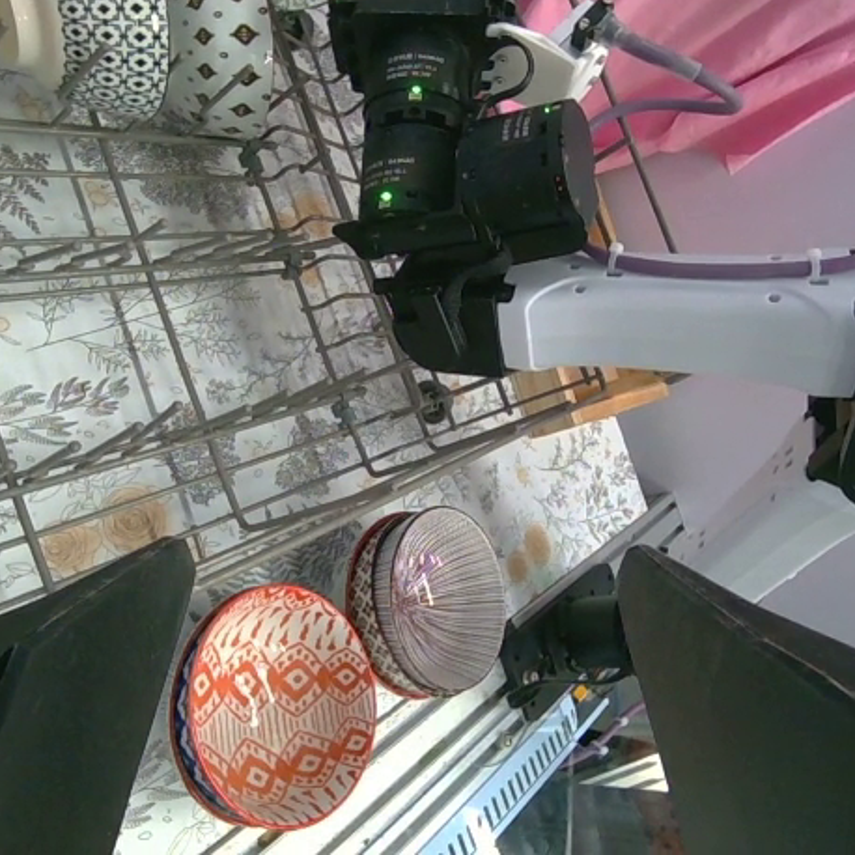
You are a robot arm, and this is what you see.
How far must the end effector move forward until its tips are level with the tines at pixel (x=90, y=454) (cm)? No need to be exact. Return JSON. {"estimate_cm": 16}
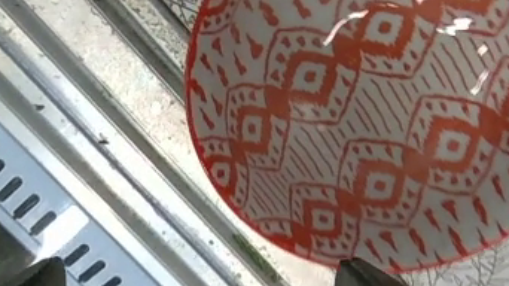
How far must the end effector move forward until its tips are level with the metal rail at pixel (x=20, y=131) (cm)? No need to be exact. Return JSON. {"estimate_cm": 10}
